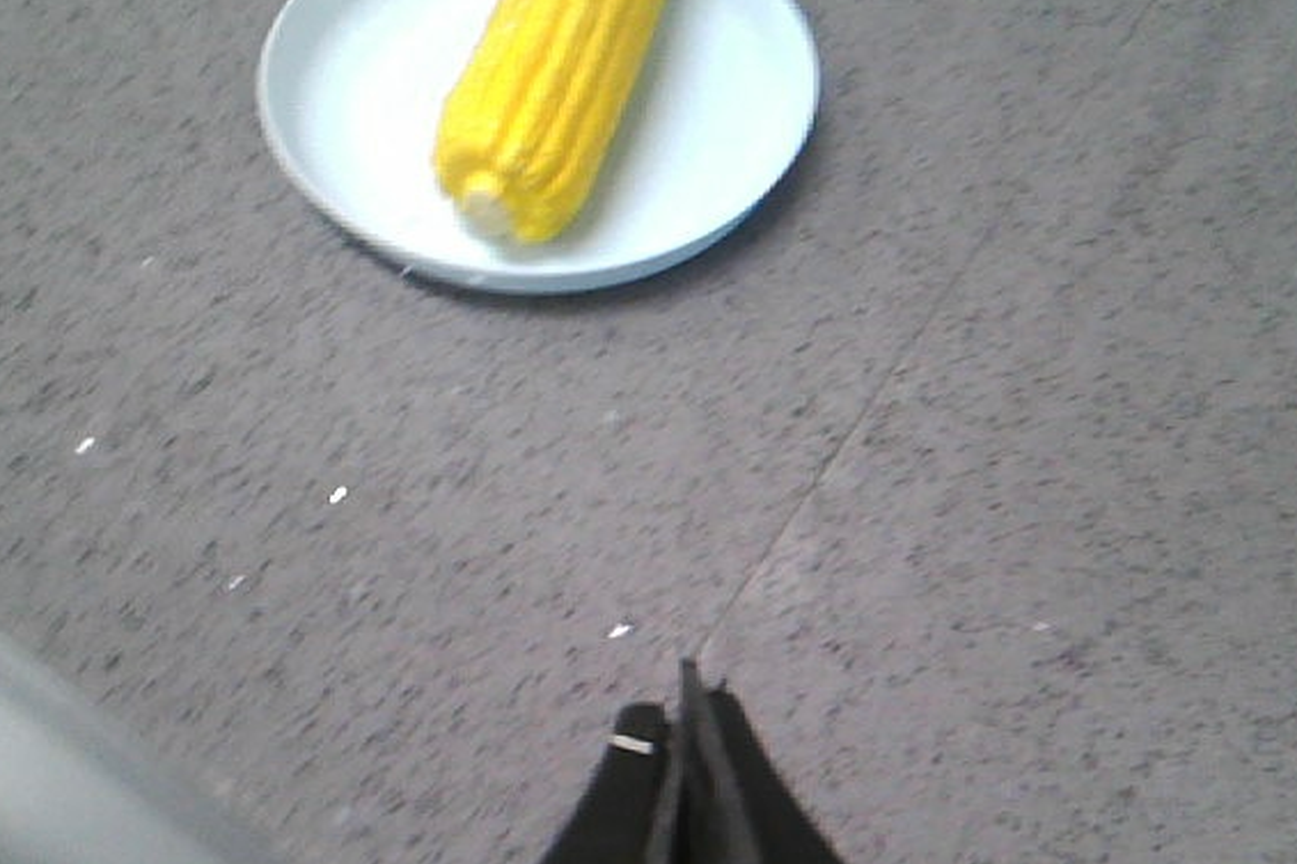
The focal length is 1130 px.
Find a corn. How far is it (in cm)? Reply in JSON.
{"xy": [551, 90], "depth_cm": 33.8}
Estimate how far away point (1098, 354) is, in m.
0.354
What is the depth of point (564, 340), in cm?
34.8
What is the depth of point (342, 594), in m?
0.300
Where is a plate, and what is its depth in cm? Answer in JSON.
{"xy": [732, 127], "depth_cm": 39.6}
